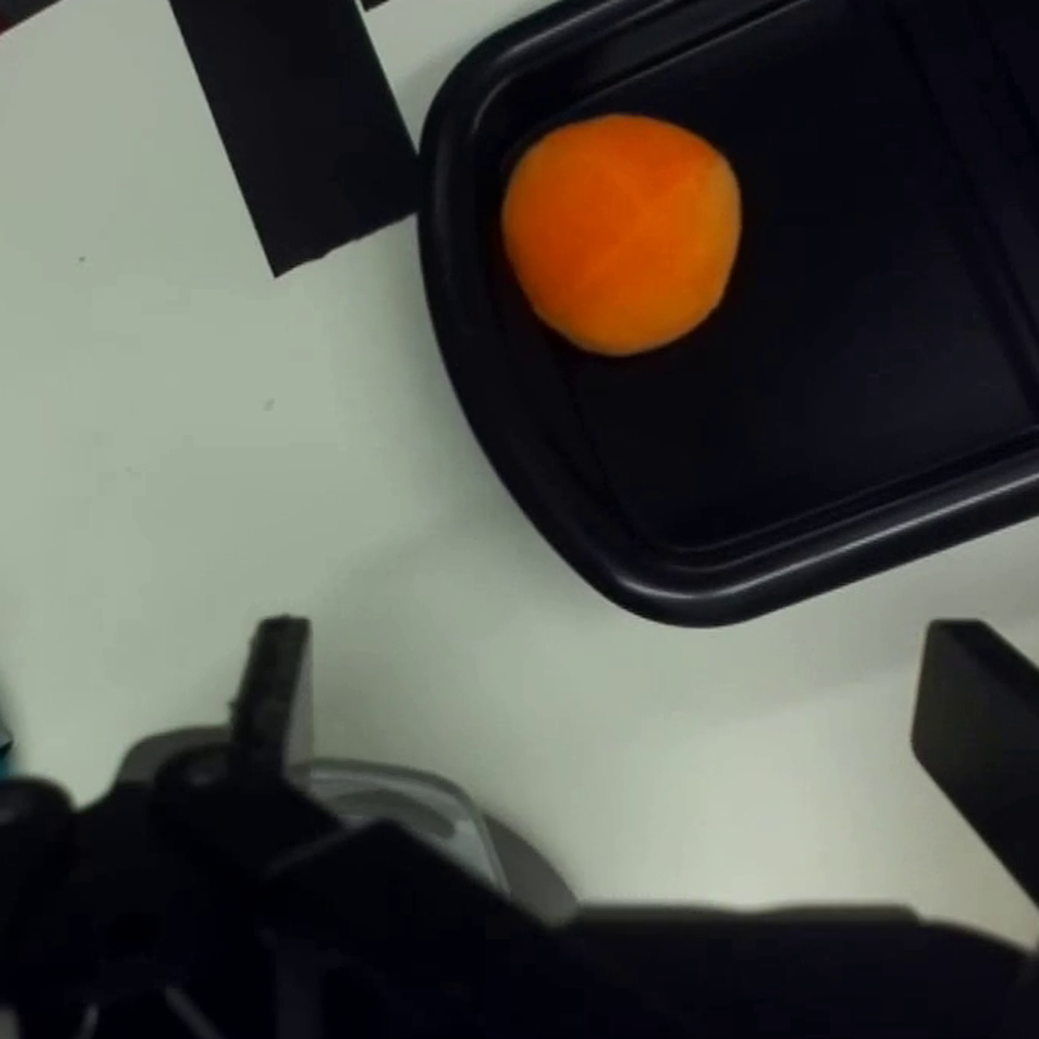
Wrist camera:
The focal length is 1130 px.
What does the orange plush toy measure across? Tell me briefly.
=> 54 millimetres, roughly.
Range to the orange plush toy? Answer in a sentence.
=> It's 253 millimetres away.
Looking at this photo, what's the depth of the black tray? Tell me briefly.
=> Looks like 281 millimetres.
